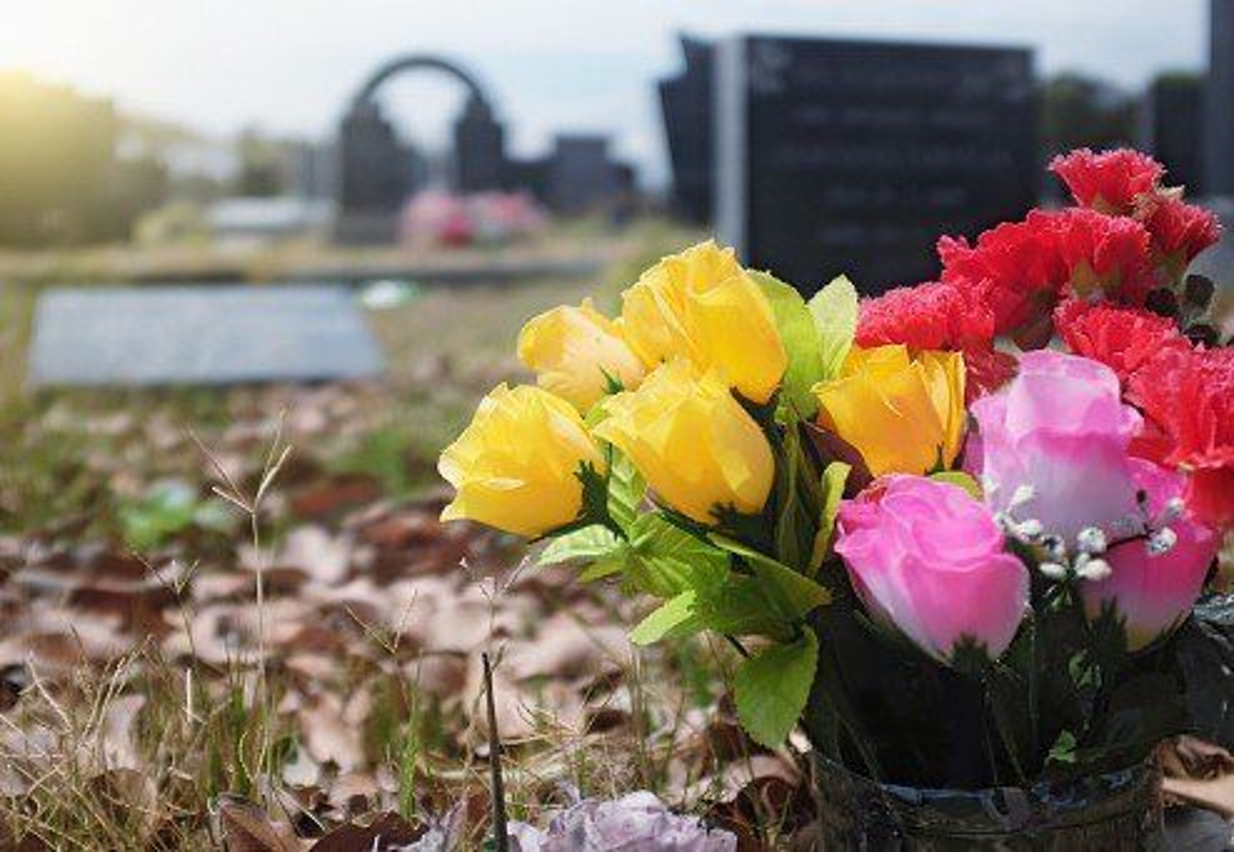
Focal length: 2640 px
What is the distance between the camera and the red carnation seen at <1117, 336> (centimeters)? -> ~98 cm
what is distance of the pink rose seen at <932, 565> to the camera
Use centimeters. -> ~91 cm
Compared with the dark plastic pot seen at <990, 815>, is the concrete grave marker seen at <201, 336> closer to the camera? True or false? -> False
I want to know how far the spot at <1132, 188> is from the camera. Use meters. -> ~1.07 m
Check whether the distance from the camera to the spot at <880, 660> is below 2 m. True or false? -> True
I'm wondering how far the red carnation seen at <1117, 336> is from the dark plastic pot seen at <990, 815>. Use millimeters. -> ~184 mm
